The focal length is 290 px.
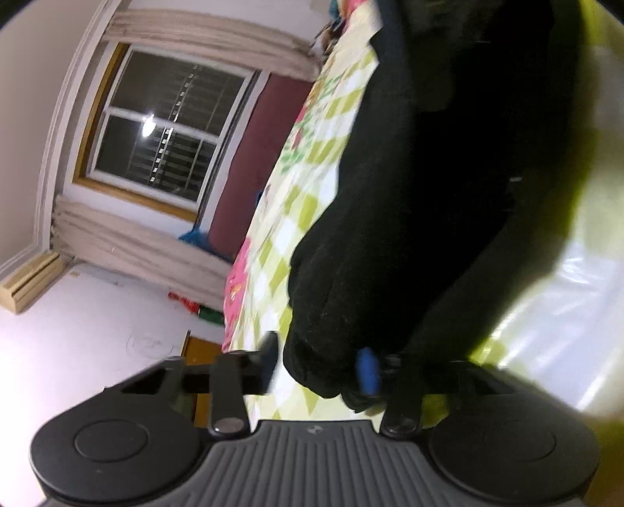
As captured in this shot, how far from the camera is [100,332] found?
5.070 feet

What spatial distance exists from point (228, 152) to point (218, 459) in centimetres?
231.2

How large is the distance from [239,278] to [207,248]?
1341 millimetres

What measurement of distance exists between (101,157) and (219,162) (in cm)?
121.4

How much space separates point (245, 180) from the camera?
2.074 meters

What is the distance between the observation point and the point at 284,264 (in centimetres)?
43.9

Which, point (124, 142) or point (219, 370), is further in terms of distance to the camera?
point (124, 142)

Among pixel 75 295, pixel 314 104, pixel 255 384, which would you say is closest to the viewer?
pixel 255 384

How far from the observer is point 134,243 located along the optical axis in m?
2.064

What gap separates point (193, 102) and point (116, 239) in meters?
1.303

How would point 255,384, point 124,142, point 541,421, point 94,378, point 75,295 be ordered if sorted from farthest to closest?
point 124,142 > point 75,295 > point 94,378 > point 255,384 > point 541,421

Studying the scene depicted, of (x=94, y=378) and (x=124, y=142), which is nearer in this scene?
(x=94, y=378)

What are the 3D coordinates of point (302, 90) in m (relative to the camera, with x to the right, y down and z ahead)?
(-0.066, -1.181, 1.883)

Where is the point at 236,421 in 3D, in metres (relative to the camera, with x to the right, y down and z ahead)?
(-0.018, 0.039, 0.059)

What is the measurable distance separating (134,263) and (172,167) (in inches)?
34.64

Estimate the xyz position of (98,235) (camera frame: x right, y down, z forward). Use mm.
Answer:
(-1807, -176, 1984)

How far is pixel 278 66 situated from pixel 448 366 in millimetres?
2227

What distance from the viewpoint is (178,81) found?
6.461ft

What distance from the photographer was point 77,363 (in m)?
1.232

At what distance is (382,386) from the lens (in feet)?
0.287

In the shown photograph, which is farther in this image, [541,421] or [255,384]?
[255,384]

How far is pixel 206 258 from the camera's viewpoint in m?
2.165

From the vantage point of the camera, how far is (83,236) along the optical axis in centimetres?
195.5
